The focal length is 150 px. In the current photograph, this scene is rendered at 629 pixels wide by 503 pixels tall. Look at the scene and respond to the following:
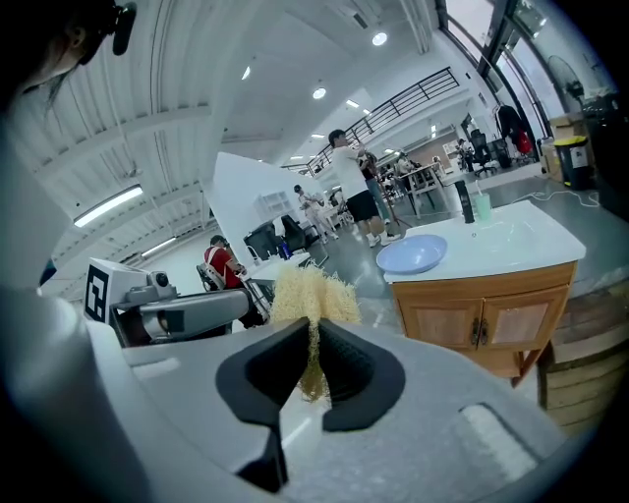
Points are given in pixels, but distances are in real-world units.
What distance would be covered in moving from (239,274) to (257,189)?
2417 mm

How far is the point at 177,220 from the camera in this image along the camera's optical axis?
339.0 cm

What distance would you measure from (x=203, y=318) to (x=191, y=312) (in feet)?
0.04

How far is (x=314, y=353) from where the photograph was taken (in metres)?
0.10

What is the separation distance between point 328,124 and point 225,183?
5.19 m

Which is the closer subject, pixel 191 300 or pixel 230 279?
pixel 191 300

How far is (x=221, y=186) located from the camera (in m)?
2.73

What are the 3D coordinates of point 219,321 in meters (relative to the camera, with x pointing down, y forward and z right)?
(0.059, 0.098, -0.074)

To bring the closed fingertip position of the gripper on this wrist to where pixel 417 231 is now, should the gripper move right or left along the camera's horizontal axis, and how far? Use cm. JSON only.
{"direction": "right", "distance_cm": 51.3}

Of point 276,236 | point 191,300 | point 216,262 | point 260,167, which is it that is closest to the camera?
point 191,300

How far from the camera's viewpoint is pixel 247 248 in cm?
279.7

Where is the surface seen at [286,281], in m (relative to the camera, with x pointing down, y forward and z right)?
(0.028, 0.117, -0.022)

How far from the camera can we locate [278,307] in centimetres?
11.2

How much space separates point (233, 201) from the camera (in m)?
2.87

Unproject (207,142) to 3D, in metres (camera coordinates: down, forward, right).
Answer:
(-1.379, 1.483, -1.404)

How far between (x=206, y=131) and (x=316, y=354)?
2357mm

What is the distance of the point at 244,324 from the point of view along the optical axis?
1.91 meters

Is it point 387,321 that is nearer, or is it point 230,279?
point 387,321

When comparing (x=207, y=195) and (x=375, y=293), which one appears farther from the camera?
(x=207, y=195)

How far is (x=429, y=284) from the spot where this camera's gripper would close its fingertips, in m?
0.41

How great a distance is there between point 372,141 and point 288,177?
342.4 centimetres

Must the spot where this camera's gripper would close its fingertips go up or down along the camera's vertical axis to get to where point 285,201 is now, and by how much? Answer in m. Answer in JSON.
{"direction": "up", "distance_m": 1.325}

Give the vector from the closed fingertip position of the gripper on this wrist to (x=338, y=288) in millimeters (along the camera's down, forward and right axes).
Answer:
(-18, 14, 28)

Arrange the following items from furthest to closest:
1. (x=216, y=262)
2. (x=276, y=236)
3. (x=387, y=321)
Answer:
(x=276, y=236) > (x=216, y=262) > (x=387, y=321)

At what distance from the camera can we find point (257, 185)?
3491 millimetres

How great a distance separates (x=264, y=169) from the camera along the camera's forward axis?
3827mm

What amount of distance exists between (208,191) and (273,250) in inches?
70.54
